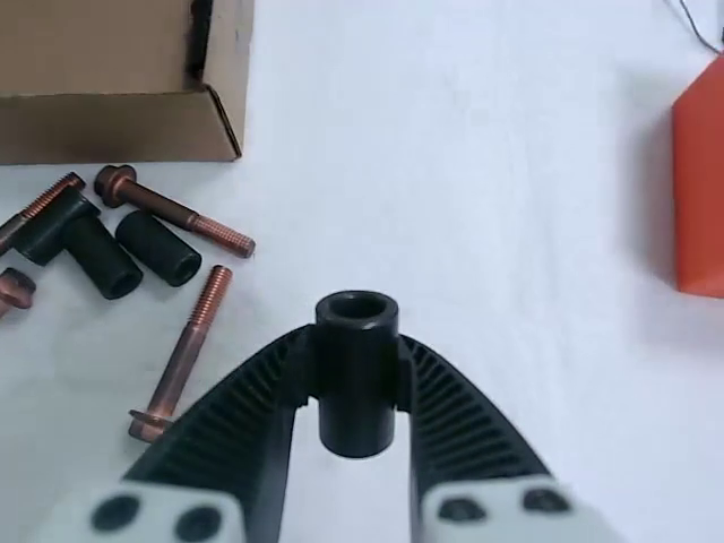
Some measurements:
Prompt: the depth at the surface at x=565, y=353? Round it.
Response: Approximately 8 inches

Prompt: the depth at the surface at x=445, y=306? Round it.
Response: Approximately 9 inches

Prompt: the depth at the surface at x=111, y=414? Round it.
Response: Approximately 8 inches

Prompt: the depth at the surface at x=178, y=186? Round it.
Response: Approximately 9 inches

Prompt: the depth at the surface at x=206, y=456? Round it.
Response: Approximately 3 inches

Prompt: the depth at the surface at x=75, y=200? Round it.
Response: Approximately 9 inches

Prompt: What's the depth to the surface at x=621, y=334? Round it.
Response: Approximately 9 inches

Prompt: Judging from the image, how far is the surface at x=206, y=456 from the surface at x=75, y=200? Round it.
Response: Approximately 7 inches

